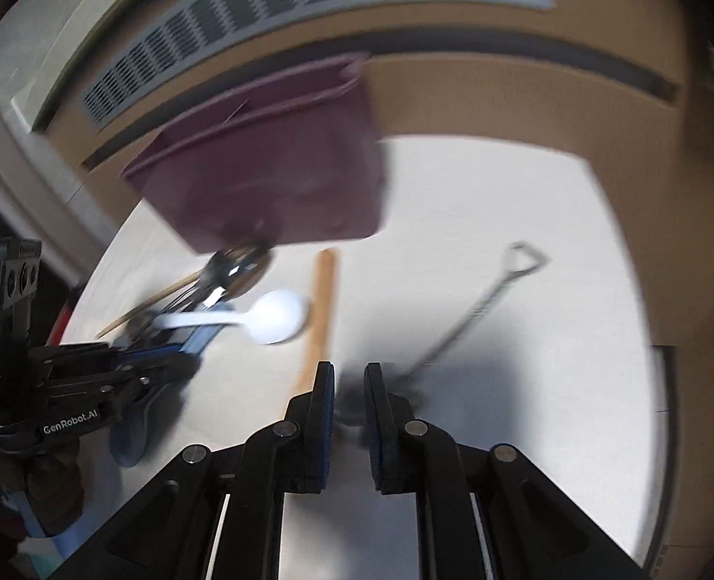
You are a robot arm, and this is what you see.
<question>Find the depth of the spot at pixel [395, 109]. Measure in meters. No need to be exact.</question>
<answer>0.24</answer>
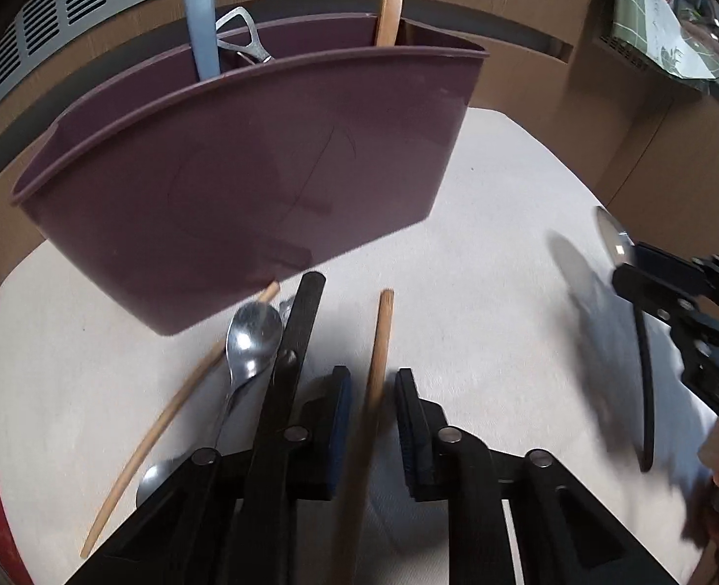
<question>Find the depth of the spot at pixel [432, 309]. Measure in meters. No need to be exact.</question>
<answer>0.15</answer>
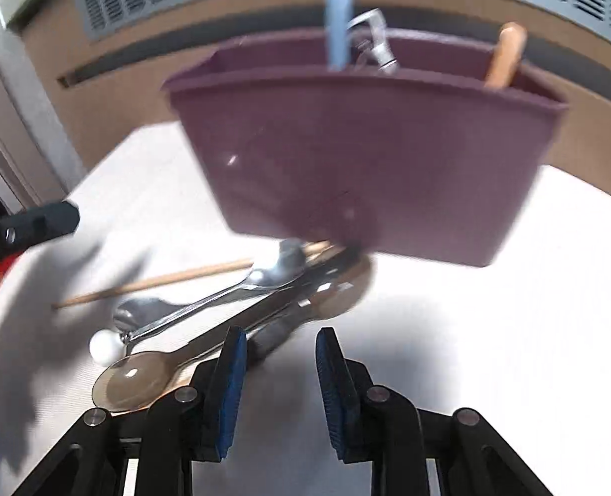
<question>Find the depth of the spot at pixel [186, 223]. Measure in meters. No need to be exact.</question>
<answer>0.21</answer>
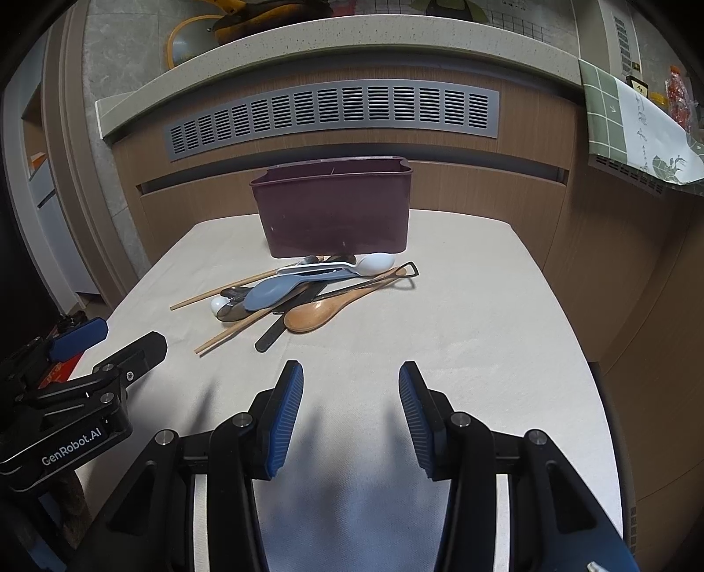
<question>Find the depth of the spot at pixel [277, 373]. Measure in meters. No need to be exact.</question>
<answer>0.21</answer>
